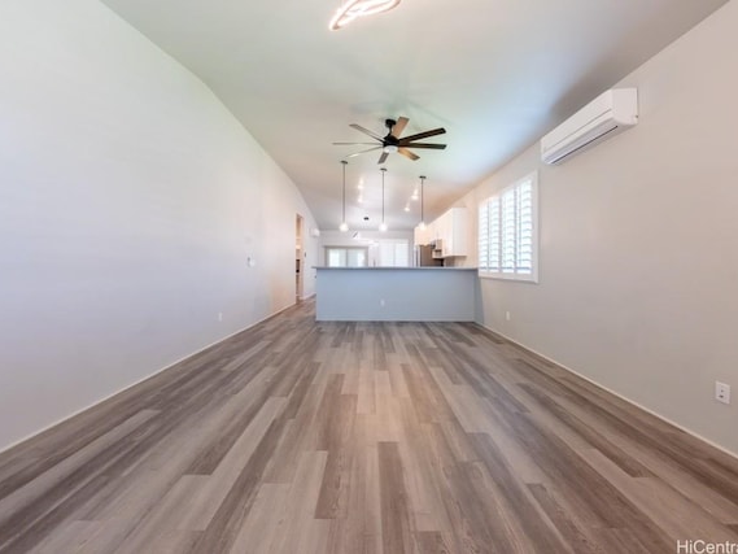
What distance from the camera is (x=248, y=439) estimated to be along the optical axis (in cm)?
200

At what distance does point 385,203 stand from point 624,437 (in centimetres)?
752

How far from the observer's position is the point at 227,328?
4.68m

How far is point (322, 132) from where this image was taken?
452 centimetres

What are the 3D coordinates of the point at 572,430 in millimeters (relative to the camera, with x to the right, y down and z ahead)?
(1327, 997, 2146)

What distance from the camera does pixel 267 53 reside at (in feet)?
9.31

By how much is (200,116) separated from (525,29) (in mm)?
3348

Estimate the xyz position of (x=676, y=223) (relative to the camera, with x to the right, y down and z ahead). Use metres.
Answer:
(2.07, -0.36, 2.21)

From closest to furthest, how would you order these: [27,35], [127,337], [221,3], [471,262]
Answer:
[27,35], [221,3], [127,337], [471,262]

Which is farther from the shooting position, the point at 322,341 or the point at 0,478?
the point at 322,341

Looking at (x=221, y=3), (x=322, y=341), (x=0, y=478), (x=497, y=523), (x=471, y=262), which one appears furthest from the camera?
(x=471, y=262)

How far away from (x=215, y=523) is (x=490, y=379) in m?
2.53

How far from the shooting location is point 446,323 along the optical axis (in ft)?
20.3

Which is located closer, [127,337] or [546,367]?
[127,337]

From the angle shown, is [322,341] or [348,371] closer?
[348,371]

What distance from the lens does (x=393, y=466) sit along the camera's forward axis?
5.68 ft

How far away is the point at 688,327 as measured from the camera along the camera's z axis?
215 centimetres

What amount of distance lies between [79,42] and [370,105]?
7.97 feet

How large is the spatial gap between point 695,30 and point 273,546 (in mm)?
3638

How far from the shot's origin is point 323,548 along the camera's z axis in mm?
1213

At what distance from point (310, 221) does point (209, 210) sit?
22.4ft

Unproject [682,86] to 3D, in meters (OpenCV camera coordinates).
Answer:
(2.07, -1.26, 2.17)

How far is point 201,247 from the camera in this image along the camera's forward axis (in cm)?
393
